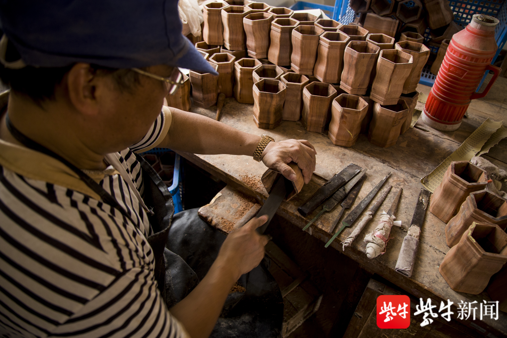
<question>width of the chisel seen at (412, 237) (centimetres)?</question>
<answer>3.4 cm.</answer>
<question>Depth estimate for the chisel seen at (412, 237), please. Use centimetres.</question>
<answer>92.0 cm.</answer>
